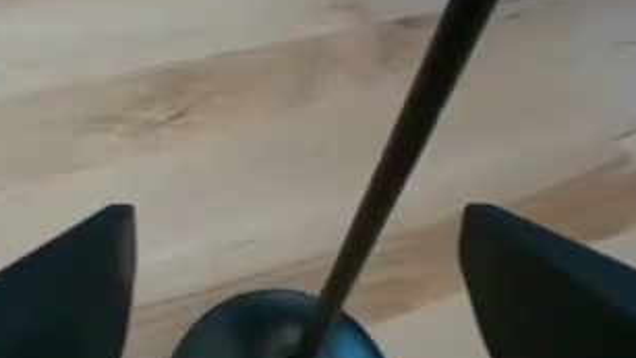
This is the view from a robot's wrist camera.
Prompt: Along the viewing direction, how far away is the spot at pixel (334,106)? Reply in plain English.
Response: The spot at pixel (334,106) sits 28.6 cm from the camera.

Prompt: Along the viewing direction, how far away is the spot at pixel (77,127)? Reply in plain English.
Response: The spot at pixel (77,127) sits 25.1 cm from the camera.

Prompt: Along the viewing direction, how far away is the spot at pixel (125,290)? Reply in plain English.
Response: The spot at pixel (125,290) sits 9.8 cm from the camera.

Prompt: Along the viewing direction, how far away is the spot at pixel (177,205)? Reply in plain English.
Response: The spot at pixel (177,205) sits 24.1 cm from the camera.

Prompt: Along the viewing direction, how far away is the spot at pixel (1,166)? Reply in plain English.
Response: The spot at pixel (1,166) sits 23.3 cm from the camera.

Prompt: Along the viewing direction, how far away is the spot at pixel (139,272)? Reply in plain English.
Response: The spot at pixel (139,272) sits 22.3 cm from the camera.

